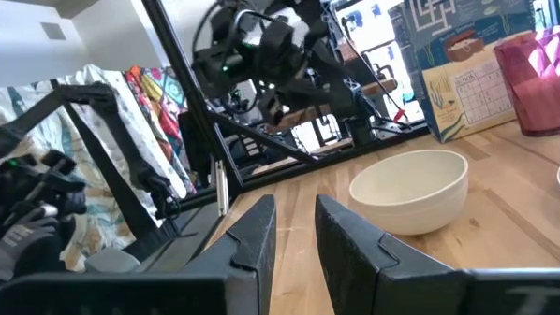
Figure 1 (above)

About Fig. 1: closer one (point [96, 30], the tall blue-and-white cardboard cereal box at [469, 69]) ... tall blue-and-white cardboard cereal box at [469, 69]
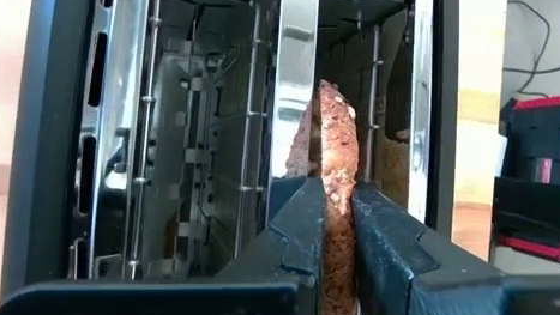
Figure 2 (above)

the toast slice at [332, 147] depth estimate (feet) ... 0.3
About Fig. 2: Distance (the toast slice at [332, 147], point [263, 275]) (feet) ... 0.2
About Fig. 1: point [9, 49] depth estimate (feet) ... 8.5
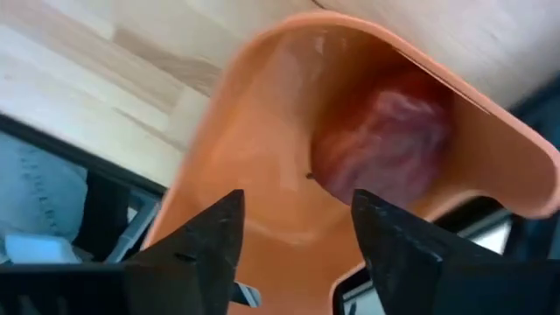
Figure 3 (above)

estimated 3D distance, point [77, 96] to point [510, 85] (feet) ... 0.9
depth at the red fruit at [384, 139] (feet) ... 0.5
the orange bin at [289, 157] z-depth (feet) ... 0.6
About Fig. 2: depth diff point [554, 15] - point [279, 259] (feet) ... 5.8
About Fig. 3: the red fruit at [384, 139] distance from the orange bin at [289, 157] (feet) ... 0.2
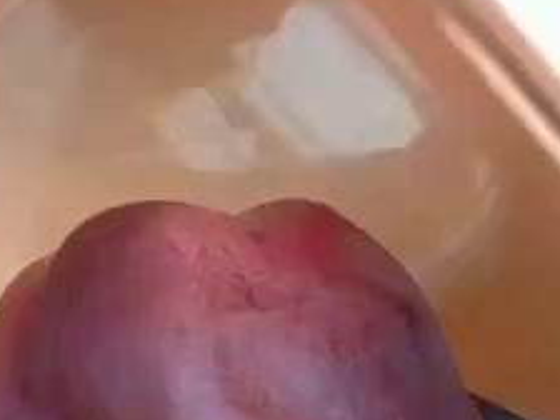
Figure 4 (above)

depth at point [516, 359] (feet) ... 0.6
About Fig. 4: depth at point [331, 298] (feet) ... 0.3
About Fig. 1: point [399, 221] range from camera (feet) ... 1.2
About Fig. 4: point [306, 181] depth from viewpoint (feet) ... 0.6
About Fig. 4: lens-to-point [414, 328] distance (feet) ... 0.3
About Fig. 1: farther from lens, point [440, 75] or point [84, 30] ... point [84, 30]
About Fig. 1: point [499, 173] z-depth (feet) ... 1.4
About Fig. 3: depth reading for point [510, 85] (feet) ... 0.5
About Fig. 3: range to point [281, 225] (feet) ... 0.7
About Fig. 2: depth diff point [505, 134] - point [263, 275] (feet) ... 5.2
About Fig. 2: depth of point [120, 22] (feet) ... 0.3
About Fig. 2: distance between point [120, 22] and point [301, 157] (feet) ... 0.2
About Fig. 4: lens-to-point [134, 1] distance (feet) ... 0.5
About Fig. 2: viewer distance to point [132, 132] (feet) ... 0.3
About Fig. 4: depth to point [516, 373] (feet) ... 0.6
